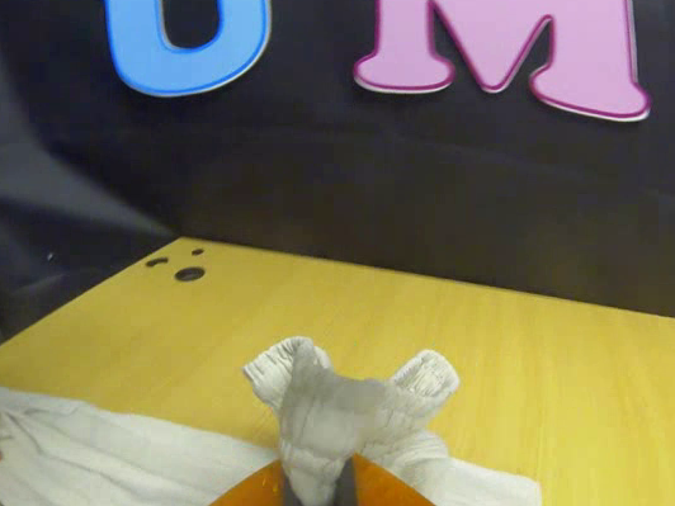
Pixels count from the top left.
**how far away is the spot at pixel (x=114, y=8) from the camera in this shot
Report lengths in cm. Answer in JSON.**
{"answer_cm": 48.7}

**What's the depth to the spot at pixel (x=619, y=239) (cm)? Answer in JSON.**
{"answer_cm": 48.9}

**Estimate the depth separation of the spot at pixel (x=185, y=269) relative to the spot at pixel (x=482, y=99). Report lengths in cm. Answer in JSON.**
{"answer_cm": 26.2}

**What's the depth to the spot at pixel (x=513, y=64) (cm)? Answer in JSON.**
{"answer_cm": 40.7}

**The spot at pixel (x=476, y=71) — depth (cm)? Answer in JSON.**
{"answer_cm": 43.0}

